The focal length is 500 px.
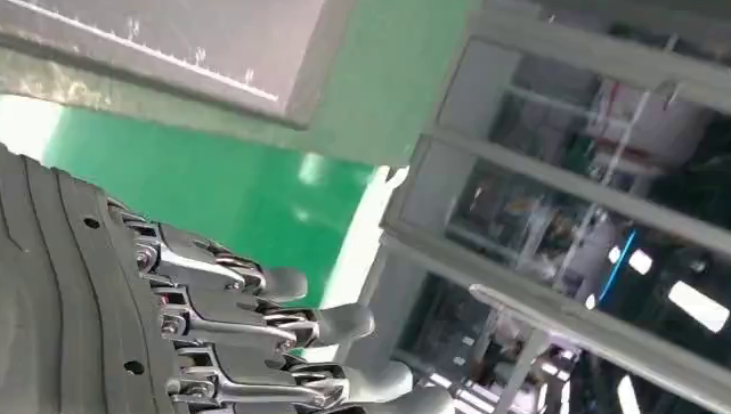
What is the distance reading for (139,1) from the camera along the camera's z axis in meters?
0.249

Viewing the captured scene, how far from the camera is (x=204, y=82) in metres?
0.311

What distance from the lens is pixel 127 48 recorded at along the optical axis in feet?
0.834

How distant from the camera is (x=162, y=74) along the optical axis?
28.1 centimetres

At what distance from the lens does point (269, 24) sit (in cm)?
34.0

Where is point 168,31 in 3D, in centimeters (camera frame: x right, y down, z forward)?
(-11.0, -9.8, 27.1)

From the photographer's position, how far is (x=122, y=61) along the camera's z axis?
0.255 m

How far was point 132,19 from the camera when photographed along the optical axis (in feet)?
0.819

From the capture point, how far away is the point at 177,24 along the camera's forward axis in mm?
275

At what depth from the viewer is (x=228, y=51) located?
31.8 cm
